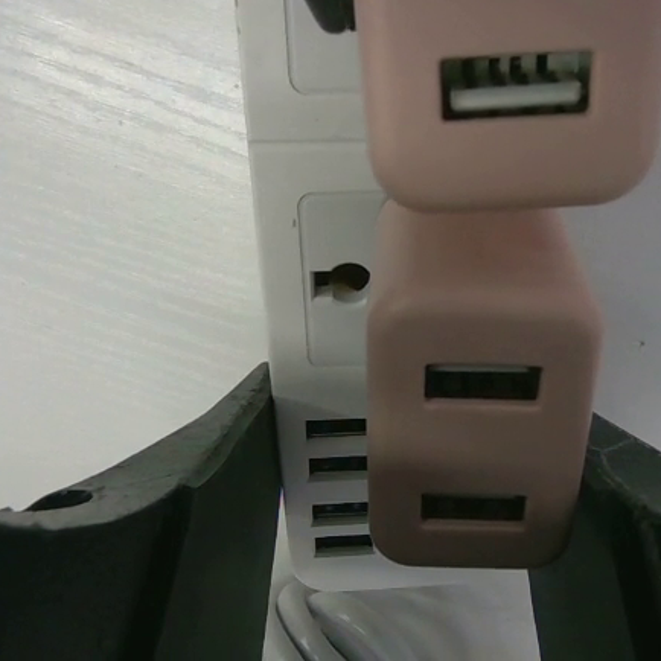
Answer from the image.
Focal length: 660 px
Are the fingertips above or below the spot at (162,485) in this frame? Above
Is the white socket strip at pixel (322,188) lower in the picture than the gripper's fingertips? No
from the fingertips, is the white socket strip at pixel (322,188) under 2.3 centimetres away No
